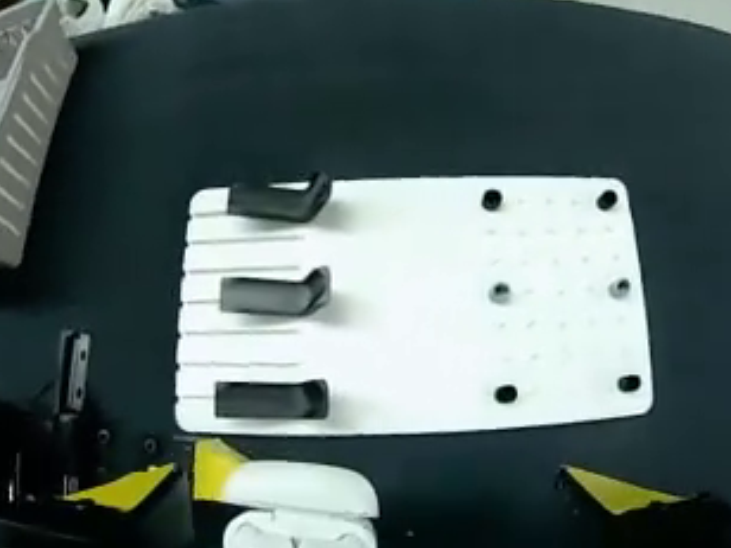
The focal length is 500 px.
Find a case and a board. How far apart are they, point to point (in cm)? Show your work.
Case: pixel (297, 544), depth ≈ 14.2 cm
Board: pixel (411, 307), depth ≈ 29.9 cm
Gap in the image plane ≈ 8.4 cm
Depth gap = 29.9 − 14.2 = 15.7 cm
Distance = √(gap in the image plane² + depth gap²) = √(8.4² + 15.7²) = 17.8 cm
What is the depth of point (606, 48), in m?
0.351
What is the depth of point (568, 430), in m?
0.283
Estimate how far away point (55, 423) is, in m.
0.157
